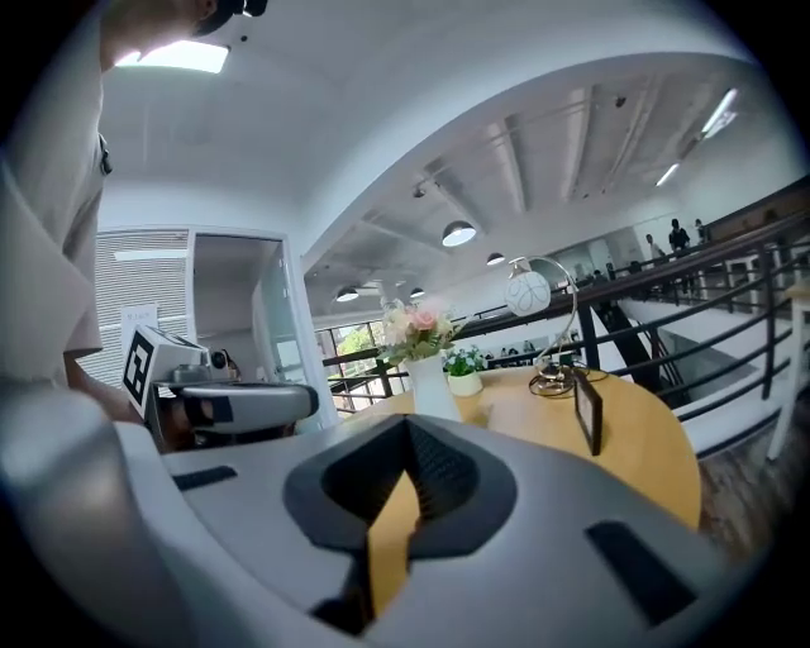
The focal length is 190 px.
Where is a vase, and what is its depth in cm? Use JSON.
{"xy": [432, 389], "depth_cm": 30.6}
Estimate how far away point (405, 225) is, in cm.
402.8
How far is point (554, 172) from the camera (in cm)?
283.8
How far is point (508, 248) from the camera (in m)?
5.005
